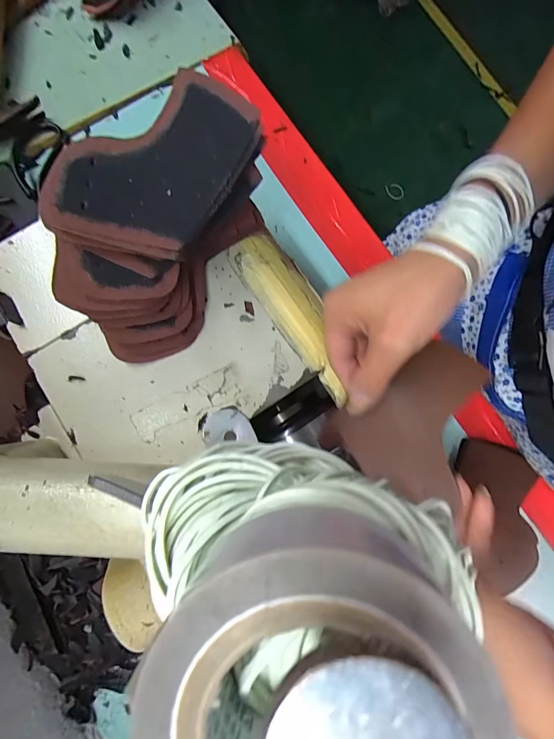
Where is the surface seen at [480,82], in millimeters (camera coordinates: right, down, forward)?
(773, -1088, 1416)

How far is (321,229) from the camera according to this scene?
0.455 meters

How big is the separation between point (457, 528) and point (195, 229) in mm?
248

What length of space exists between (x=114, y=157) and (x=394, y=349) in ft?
0.707

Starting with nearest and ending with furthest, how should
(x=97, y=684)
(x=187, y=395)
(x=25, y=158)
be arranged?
(x=187, y=395), (x=97, y=684), (x=25, y=158)

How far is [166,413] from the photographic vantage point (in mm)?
274

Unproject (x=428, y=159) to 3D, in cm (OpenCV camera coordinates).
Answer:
(61.9, -85.8, 152.1)

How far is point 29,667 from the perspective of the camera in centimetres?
34.8

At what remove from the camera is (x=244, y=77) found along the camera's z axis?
0.476m

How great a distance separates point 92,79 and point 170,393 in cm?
45.8

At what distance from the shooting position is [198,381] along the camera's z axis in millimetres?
278

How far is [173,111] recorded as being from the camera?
24.2cm

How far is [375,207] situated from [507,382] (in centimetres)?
111.1

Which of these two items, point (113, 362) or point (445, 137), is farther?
point (445, 137)

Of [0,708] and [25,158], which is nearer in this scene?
[0,708]

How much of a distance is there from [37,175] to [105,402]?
1.174 feet

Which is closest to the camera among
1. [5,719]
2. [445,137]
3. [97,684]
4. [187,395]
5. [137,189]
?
[137,189]

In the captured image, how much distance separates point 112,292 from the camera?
241 mm

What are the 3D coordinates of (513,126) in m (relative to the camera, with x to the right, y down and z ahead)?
(0.147, -0.151, 0.232)

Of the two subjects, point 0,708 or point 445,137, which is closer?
point 0,708

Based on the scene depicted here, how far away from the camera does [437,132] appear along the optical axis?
1.425 metres

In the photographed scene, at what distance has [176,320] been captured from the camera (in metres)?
0.269

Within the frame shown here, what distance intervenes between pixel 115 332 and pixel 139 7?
49.5cm
